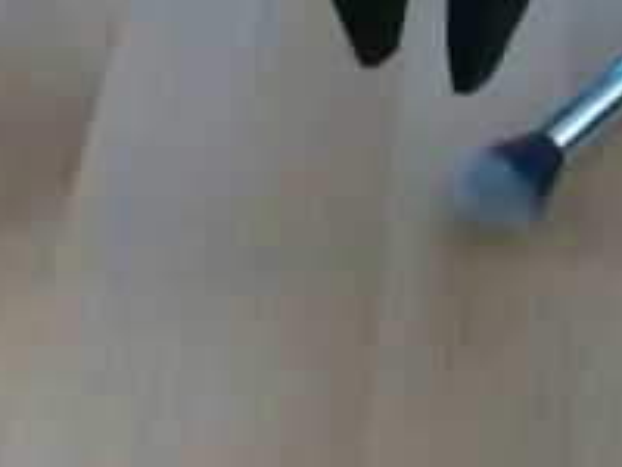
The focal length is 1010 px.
Operator: If you stretched a string from the surface at (188, 263) straight to the surface at (293, 231), how long would it be?
Robot: The segment joining the surface at (188, 263) and the surface at (293, 231) has a length of 1.2 inches.
Operator: From the camera, how far is the surface at (377, 191)?
Robot: Looking through the camera, the surface at (377, 191) is about 11.3 inches away.
Operator: Where along the depth axis is the surface at (436, 45), counting from the camera?
Robot: The camera depth at the surface at (436, 45) is 12.5 inches.
Operator: does the surface at (293, 231) exceed 15 inches in distance from the camera
Answer yes or no.
Robot: no
Operator: Compute the depth of the surface at (617, 20) in camera coordinates.
Robot: The distance between the camera and the surface at (617, 20) comes out to 12.4 inches.
Operator: How far does the camera sit from the surface at (415, 434)?
Robot: Along the camera's viewing axis, the surface at (415, 434) is 9.6 inches out.
Operator: What's the camera depth reading for the surface at (188, 263)?
Robot: The estimated depth of the surface at (188, 263) from the camera is 11.0 inches.
Operator: How far back from the lens is the surface at (542, 331)?
Robot: Relative to the camera, the surface at (542, 331) sits at a depth of 10.2 inches.
